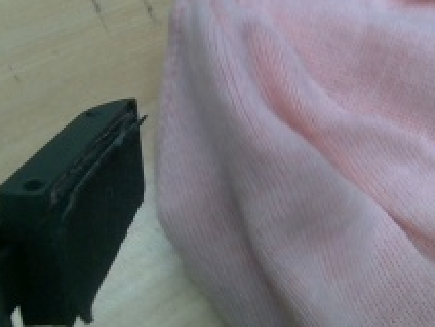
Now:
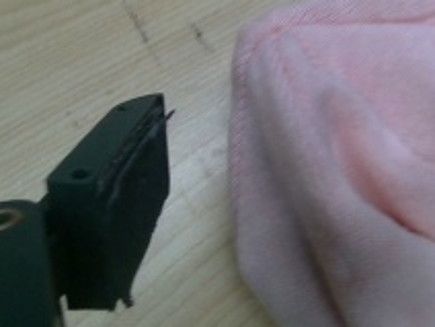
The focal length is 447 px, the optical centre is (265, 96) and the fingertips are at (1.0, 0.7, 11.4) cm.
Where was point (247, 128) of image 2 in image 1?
[179, 73]
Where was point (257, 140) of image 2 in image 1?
[188, 83]
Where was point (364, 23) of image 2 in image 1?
out of view
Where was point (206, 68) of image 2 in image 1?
[153, 38]
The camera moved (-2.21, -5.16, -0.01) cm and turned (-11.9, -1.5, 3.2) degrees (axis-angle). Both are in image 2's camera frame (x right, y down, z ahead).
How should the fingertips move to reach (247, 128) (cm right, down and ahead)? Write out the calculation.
In image 1: (179, 73)
Lens distortion: small
Without the rotation = (179, 73) rotated by (11.9, 1.5, -3.2) degrees = (185, -17)
Parallax in y = -17 − 128 = -145 px
Pixels from centre = -17 − 96 = -113 px
Depth = (focal length × move down − pixels from centre × move ahead) / parallax = (447 × (-5.16) − (-113) × (-0.01)) / (-145) = (-2306.52 − 1.13) / (-145) = -2307.65 / (-145) = 15.9 cm
Right of the camera = (x − centre x) × depth / focal length = (247 − 265) × 15.9 / 447 = -0.6 cm
Down from the camera = (y − centre y) × depth / focal length = (128 − 96) × 15.9 / 447 = 1.1 cm
Offset = (right, down, depth) − fingertips = (-0.6, 1.1, 15.9) − (1.0, 0.7, 11.4) = (-1.6, 0.4, 4.5) cm
Between the fingers? no
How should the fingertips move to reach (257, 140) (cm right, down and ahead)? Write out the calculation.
In image 1: (188, 83)
Lens distortion: small
Without the rotation = (188, 83) rotated by (11.9, 1.5, -3.2) degrees = (195, -7)
Parallax in y = -7 − 140 = -147 px
Pixels from centre = -7 − 96 = -103 px
Depth = (focal length × move down − pixels from centre × move ahead) / parallax = (447 × (-5.16) − (-103) × (-0.01)) / (-147) = (-2306.52 − 1.03) / (-147) = -2307.55 / (-147) = 15.7 cm
Right of the camera = (x − centre x) × depth / focal length = (257 − 265) × 15.7 / 447 = -0.3 cm
Down from the camera = (y − centre y) × depth / focal length = (140 − 96) × 15.7 / 447 = 1.5 cm
Offset = (right, down, depth) − fingertips = (-0.3, 1.5, 15.7) − (1.0, 0.7, 11.4) = (-1.3, 0.8, 4.3) cm
Between the fingers? no
